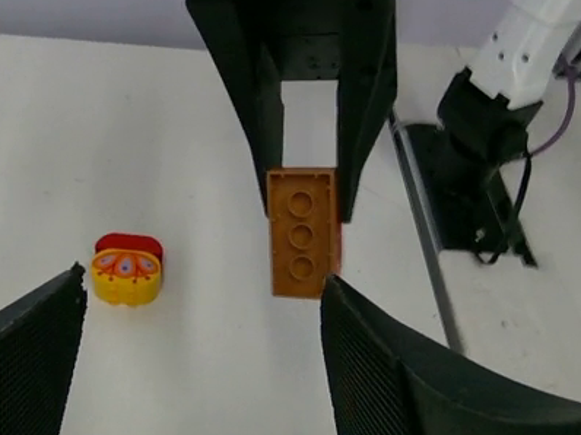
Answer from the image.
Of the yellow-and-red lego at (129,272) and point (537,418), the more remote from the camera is the yellow-and-red lego at (129,272).
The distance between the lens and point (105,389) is 46 centimeters.
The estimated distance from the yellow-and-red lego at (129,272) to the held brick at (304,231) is 27 centimeters.
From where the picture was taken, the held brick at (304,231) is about 28 centimeters away.
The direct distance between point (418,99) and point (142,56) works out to 38 centimeters.
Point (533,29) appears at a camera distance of 52 centimeters.
